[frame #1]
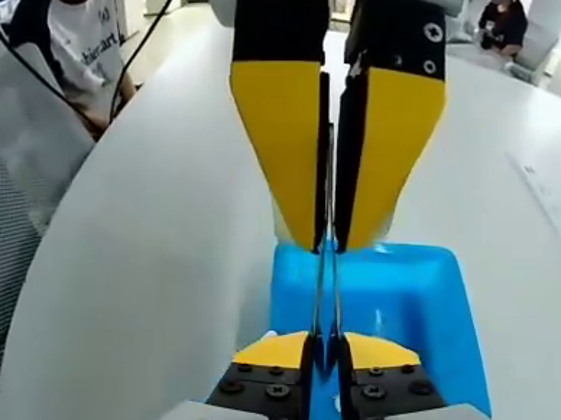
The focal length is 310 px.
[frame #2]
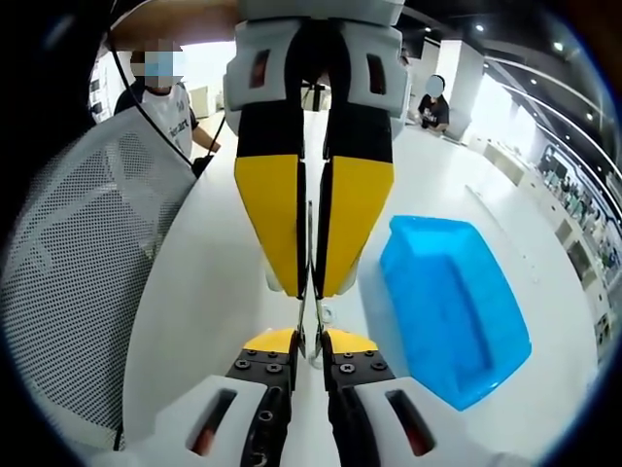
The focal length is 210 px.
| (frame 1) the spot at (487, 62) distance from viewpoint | 145 cm |
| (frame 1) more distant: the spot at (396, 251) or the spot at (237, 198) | the spot at (237, 198) |
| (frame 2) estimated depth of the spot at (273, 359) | 7 cm |
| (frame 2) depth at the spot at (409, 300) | 14 cm |
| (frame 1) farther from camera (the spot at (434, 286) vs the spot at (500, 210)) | the spot at (500, 210) |
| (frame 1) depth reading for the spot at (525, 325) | 19 cm |
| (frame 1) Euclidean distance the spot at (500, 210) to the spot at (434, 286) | 18 cm |
